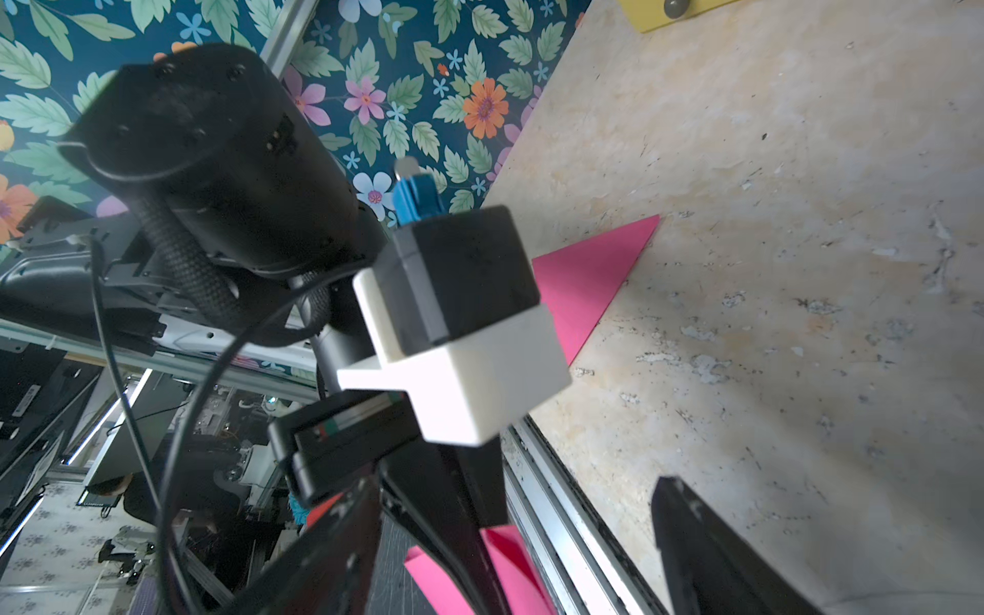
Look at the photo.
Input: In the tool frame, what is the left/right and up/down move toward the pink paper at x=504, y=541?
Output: 0.1 in left and 1.6 in down
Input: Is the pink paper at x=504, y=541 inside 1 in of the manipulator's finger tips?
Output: no
